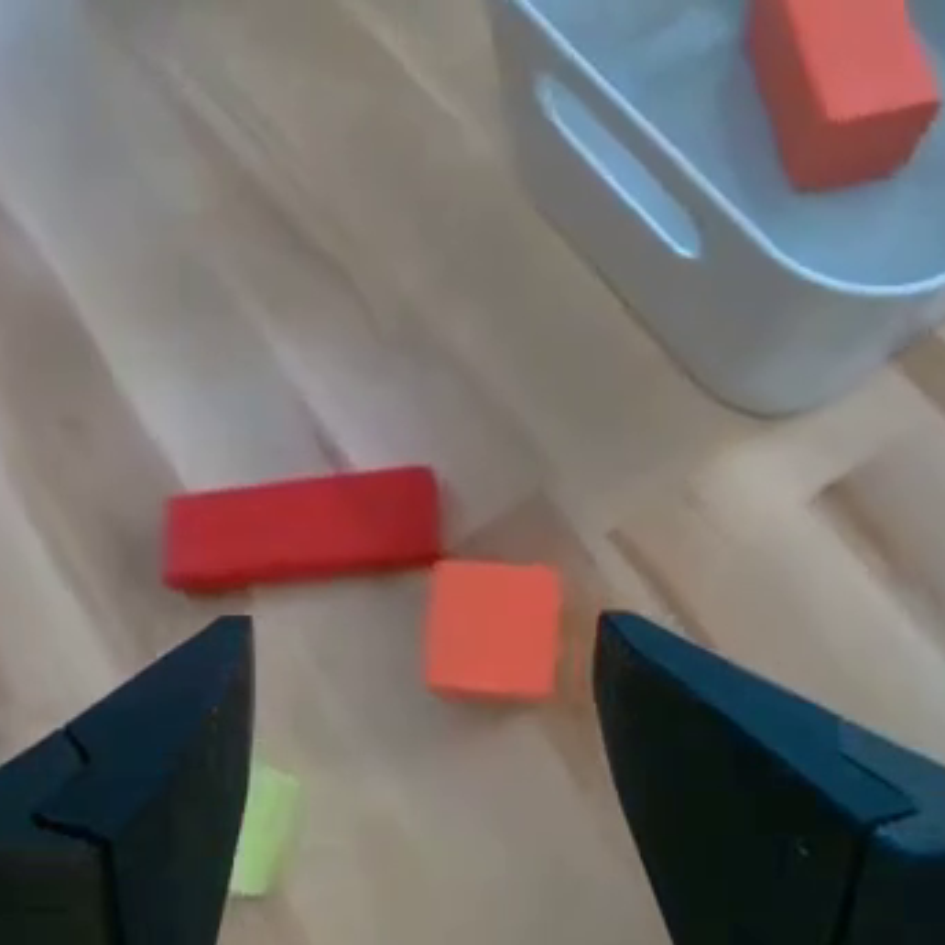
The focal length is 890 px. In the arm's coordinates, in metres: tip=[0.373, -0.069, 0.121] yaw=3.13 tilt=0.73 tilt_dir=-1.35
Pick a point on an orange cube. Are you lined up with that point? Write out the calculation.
Orange cube: at (493, 630)
Spot straight below the gripper: (493, 739)
Error right in the image ≈ 0.003 m
Error up in the image ≈ 0.021 m
Image right, in the arm's axes = (cos(yaw), sin(yaw)) = (cos(3.13), sin(3.13)) = (-1.000, 0.012)
Image up, in the arm's axes = (-sin(yaw), cos(yaw)) = (-0.012, -1.000)
Move = error right * image right + error up * image up = 0.003 * (-1.000, 0.012) + 0.021 * (-0.012, -1.000) = (-0.003, -0.021) m
Target = tip + move = (0.373, -0.069) + (-0.003, -0.021) = (0.370, -0.090) m
Length of the move = sqrt((-0.003)^2 + (-0.021)^2) = 0.021 m
Lined up (within 0.02 m)? 0.021 >= 0.02, so no
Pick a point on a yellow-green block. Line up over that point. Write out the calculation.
Yellow-green block: at (265, 822)
Spot straight below the gripper: (493, 739)
Error right in the image ≈ -0.058 m
Error up in the image ≈ -0.022 m
Image right, in the arm's axes = (cos(yaw), sin(yaw)) = (cos(3.13), sin(3.13)) = (-1.000, 0.012)
Image up, in the arm's axes = (-sin(yaw), cos(yaw)) = (-0.012, -1.000)
Move = error right * image right + error up * image up = -0.058 * (-1.000, 0.012) + (-0.022) * (-0.012, -1.000) = (0.058, 0.021) m
Target = tip + move = (0.373, -0.069) + (0.058, 0.021) = (0.431, -0.048) m
Length of the move = sqrt(0.058^2 + 0.021^2) = 0.062 m
Lined up to begin with (within 0.02 m)? 0.062 >= 0.02, so no
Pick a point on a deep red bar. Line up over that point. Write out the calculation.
Deep red bar: at (298, 528)
Spot straight below the gripper: (493, 739)
Error right in the image ≈ -0.049 m
Error up in the image ≈ 0.053 m
Image right, in the arm's axes = (cos(yaw), sin(yaw)) = (cos(3.13), sin(3.13)) = (-1.000, 0.012)
Image up, in the arm's axes = (-sin(yaw), cos(yaw)) = (-0.012, -1.000)
Move = error right * image right + error up * image up = -0.049 * (-1.000, 0.012) + 0.053 * (-0.012, -1.000) = (0.048, -0.054) m
Target = tip + move = (0.373, -0.069) + (0.048, -0.054) = (0.421, -0.123) m
Length of the move = sqrt(0.048^2 + (-0.054)^2) = 0.072 m
Lined up to begin with (within 0.02 m)? 0.072 >= 0.02, so no
